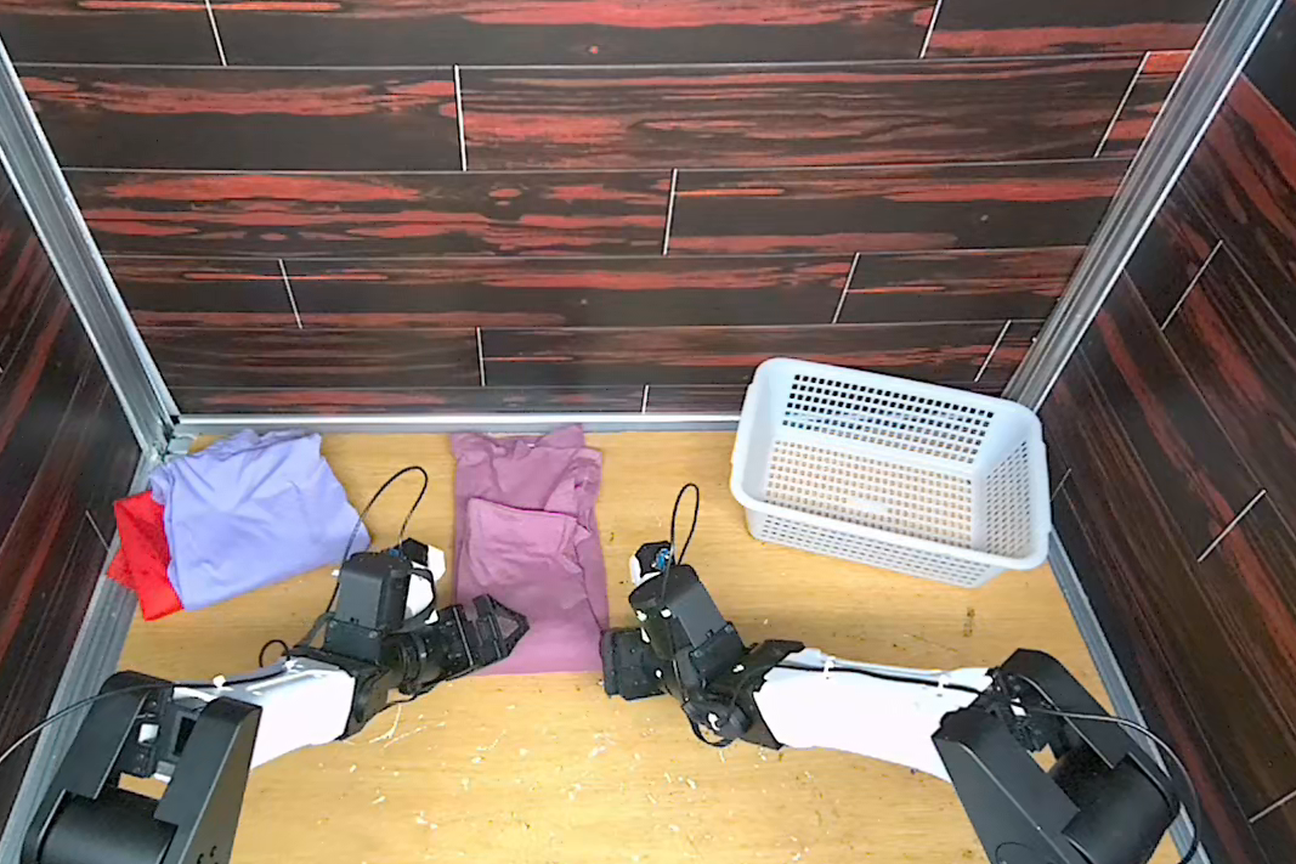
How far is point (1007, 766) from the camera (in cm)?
48.7
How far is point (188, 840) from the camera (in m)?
0.471
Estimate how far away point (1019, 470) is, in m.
1.064
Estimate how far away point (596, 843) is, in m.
0.879
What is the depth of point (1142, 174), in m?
0.945
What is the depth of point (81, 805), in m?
0.488
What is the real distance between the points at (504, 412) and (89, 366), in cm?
53.4
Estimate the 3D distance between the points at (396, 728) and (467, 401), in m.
0.489
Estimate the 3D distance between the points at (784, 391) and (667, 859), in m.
0.619
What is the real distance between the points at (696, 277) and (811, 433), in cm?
28.0
